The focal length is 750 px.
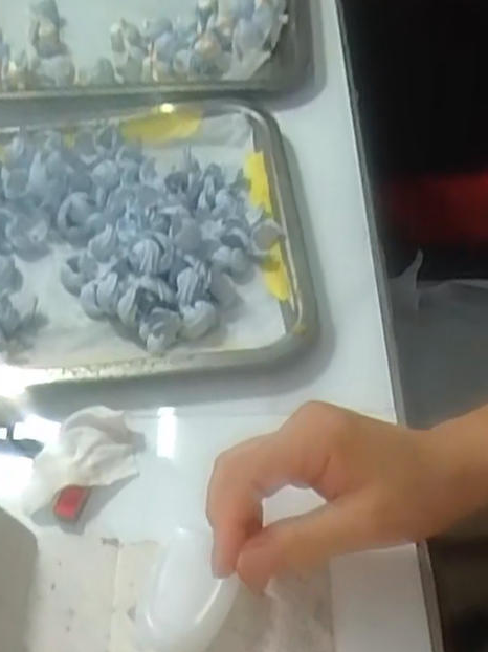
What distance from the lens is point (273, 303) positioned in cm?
49.6

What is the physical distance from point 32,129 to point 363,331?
1.046ft

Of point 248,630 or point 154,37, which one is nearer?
point 248,630

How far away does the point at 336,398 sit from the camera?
44.9cm

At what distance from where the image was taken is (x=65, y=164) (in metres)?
0.55

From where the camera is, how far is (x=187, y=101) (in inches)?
24.58

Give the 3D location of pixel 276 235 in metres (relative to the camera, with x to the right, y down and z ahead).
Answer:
(0.021, -0.058, 0.516)

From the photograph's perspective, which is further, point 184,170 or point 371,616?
point 184,170

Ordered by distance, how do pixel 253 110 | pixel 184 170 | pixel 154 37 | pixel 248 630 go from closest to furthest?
pixel 248 630, pixel 184 170, pixel 253 110, pixel 154 37

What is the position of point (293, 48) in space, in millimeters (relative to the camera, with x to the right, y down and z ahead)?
(40, -228, 679)

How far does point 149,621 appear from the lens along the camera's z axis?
333 millimetres

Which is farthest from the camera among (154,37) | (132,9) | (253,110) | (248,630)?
(132,9)

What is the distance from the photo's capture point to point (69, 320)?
0.49 m

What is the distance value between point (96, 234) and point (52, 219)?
0.136 feet

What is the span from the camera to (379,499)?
30.6cm

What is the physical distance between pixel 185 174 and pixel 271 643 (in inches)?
13.04

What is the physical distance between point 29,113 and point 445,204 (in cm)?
81.3

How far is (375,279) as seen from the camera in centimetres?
51.1

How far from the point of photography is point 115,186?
560 mm

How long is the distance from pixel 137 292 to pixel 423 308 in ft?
1.71

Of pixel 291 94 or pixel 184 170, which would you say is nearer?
pixel 184 170

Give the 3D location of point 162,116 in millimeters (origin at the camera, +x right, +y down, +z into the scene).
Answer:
(-63, -156, 600)

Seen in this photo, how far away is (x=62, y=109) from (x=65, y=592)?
41.1 cm
